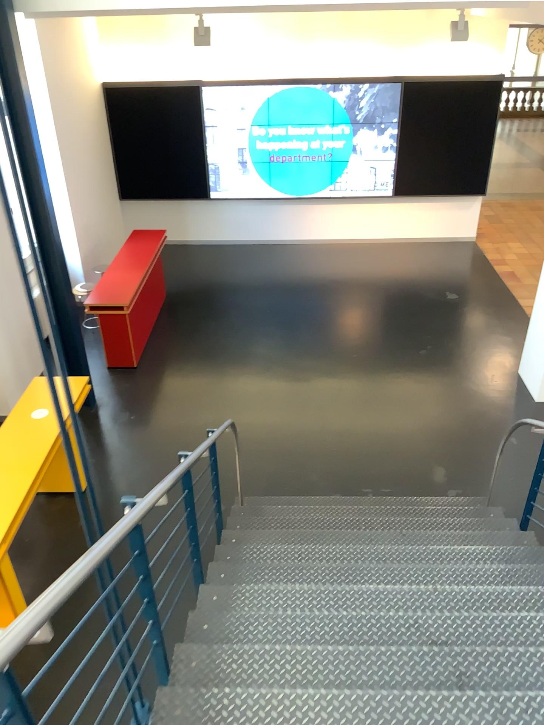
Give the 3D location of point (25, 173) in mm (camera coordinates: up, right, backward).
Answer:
(419, -565, -1390)

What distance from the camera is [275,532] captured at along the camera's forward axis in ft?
13.8

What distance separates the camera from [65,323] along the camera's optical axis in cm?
157

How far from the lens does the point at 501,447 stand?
15.3 ft

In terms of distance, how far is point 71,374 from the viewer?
1.61 metres

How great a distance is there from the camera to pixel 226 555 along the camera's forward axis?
3736 millimetres

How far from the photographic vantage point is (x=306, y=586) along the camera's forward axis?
325cm

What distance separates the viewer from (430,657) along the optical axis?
8.20 feet

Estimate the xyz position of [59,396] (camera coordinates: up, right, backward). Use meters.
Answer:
(-0.11, -0.57, -1.63)

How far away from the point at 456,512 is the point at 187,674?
9.45 feet

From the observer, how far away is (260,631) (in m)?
2.72

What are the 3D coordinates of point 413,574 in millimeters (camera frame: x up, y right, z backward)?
(-1238, 803, -3393)

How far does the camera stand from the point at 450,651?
255 cm

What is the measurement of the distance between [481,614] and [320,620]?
0.78 m
